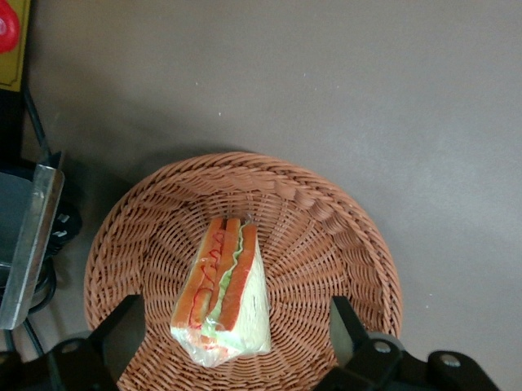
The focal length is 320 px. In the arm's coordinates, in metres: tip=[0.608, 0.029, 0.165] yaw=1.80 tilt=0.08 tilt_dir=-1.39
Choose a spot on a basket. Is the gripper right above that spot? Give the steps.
Basket: pixel (326, 244)
Spot straight below the gripper: (258, 236)
Offset right in the image ≈ 0.065 m
Offset up in the image ≈ -0.018 m
Image right, in the arm's axes = (cos(yaw), sin(yaw)) = (cos(1.80), sin(1.80)) = (-0.227, 0.974)
Image up, in the arm's axes = (-sin(yaw), cos(yaw)) = (-0.974, -0.227)
Move = offset right × image right + offset up × image up = 0.065 × (-0.227, 0.974) + (-0.018) × (-0.974, -0.227) = (0.003, 0.067) m
New position = tip + move = (0.608, 0.029) + (0.003, 0.067) = (0.611, 0.096) m
Distance to move = √(0.003² + 0.067²) = 0.067 m
Lined up (within 0.02 m)? 0.067 ≥ 0.02, so no
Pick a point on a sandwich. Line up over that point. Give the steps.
Sandwich: pixel (222, 290)
Spot straight below the gripper: (258, 236)
Offset right in the image ≈ -0.022 m
Offset up in the image ≈ -0.025 m
Image right, in the arm's axes = (cos(yaw), sin(yaw)) = (cos(1.80), sin(1.80)) = (-0.227, 0.974)
Image up, in the arm's axes = (-sin(yaw), cos(yaw)) = (-0.974, -0.227)
Move = offset right × image right + offset up × image up = -0.022 × (-0.227, 0.974) + (-0.025) × (-0.974, -0.227) = (0.029, -0.016) m
New position = tip + move = (0.608, 0.029) + (0.029, -0.016) = (0.637, 0.013) m
Distance to move = √(0.029² + (-0.016)²) = 0.033 m
Lined up to begin with (within 0.02 m)? 0.033 ≥ 0.02, so no
